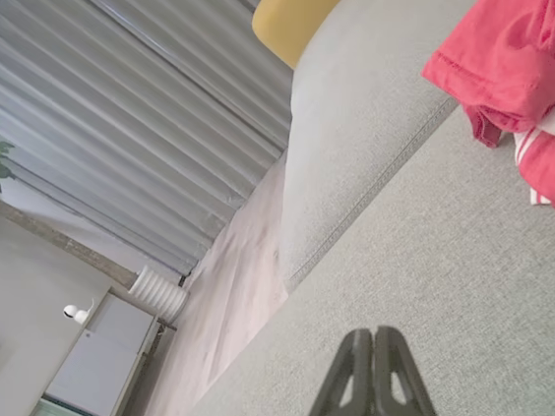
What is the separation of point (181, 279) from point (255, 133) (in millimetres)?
1425

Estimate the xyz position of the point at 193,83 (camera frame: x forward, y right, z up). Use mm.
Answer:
(3761, -559, 846)

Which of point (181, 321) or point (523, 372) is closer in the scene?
point (523, 372)

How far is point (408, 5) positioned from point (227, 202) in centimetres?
323.5

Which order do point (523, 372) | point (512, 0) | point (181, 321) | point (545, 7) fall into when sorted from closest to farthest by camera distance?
1. point (523, 372)
2. point (545, 7)
3. point (512, 0)
4. point (181, 321)

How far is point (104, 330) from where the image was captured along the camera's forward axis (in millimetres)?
2875

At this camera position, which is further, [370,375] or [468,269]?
[468,269]

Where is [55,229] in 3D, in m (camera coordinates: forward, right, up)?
(3.573, -1.462, -0.166)

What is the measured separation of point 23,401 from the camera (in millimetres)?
2556

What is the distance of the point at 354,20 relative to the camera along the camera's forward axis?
1487mm

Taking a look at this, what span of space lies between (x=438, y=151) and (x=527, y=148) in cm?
15.2

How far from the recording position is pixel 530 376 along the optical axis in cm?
16.3

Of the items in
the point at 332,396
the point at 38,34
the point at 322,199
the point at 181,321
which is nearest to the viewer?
the point at 332,396

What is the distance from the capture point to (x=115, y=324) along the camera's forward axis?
9.708ft

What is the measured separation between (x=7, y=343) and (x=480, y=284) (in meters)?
3.095

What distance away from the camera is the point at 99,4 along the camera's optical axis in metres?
3.629

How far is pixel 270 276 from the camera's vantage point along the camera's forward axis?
2074 mm

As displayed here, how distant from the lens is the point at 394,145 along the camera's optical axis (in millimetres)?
602

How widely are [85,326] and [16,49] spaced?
204.6cm

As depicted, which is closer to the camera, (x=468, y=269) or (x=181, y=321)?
(x=468, y=269)

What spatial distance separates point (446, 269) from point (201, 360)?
7.043 feet

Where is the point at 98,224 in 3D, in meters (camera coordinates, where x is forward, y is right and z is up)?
(4.255, -1.412, -0.158)

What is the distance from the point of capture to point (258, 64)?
3666 millimetres
